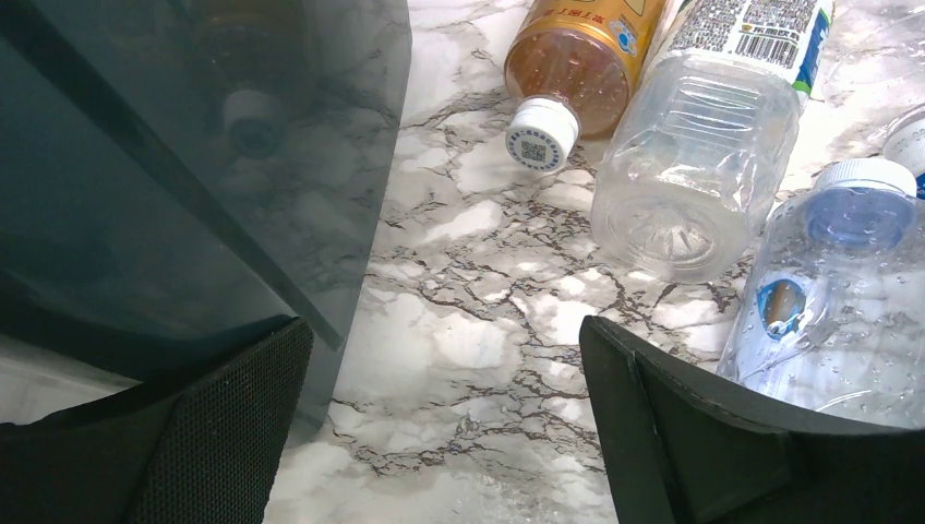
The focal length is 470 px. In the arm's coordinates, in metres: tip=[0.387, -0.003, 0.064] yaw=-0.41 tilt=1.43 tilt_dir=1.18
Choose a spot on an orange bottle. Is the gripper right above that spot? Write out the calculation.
Orange bottle: at (573, 64)
Spot straight below the gripper: (466, 383)
Error right in the image ~ 0.056 m
Error up in the image ~ 0.125 m
Image right, in the arm's axes = (cos(yaw), sin(yaw)) = (cos(-0.41), sin(-0.41)) = (0.917, -0.399)
Image up, in the arm's axes = (-sin(yaw), cos(yaw)) = (0.399, 0.917)
Move = error right * image right + error up * image up = 0.056 * (0.917, -0.399) + 0.125 * (0.399, 0.917) = (0.101, 0.092) m
Goal = tip + move = (0.387, -0.003) + (0.101, 0.092) = (0.488, 0.089) m
Length of the move = sqrt(0.101**2 + 0.092**2) = 0.137 m
Lined up (within 0.02 m)? 0.137 >= 0.02, so no
